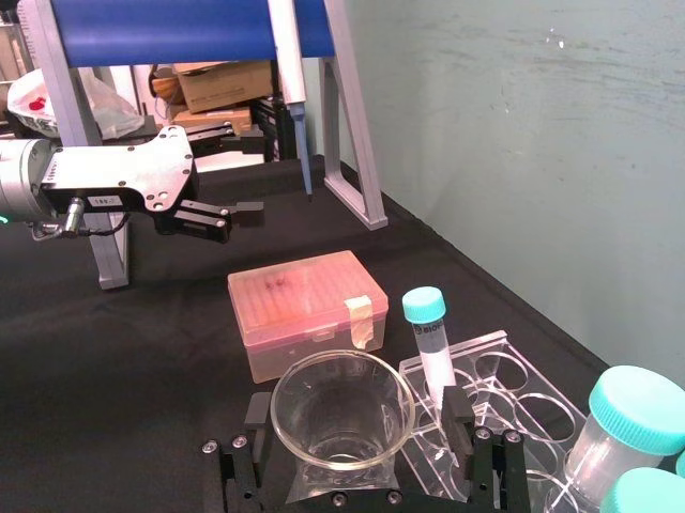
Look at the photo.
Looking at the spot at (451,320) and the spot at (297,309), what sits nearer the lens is the spot at (297,309).
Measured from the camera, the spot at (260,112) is 1529 millimetres away.
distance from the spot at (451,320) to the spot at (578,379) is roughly 109 millimetres
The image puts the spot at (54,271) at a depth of 452 millimetres.
